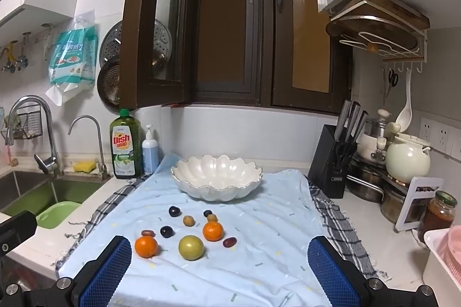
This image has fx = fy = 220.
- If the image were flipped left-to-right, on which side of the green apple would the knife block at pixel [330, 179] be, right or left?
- Left.
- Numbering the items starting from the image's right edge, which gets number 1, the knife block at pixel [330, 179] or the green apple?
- The knife block.
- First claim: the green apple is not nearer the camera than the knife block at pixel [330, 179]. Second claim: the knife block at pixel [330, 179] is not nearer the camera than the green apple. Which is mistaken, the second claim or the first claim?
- The first claim.
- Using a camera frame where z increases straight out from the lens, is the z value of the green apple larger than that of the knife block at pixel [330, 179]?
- No.
